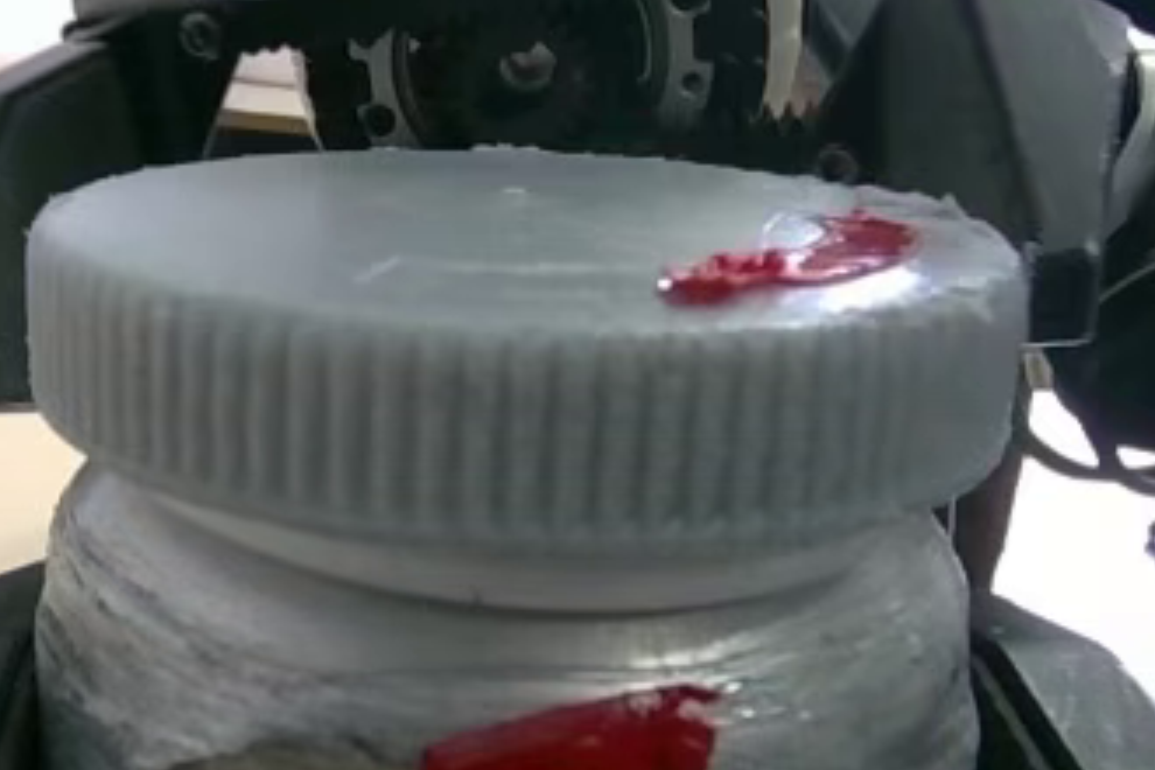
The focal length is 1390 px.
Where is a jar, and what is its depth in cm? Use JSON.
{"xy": [505, 614], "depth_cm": 6.1}
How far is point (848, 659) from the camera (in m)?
0.07
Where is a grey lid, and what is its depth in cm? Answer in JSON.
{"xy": [383, 344], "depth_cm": 5.7}
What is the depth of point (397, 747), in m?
0.06
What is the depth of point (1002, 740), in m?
0.07
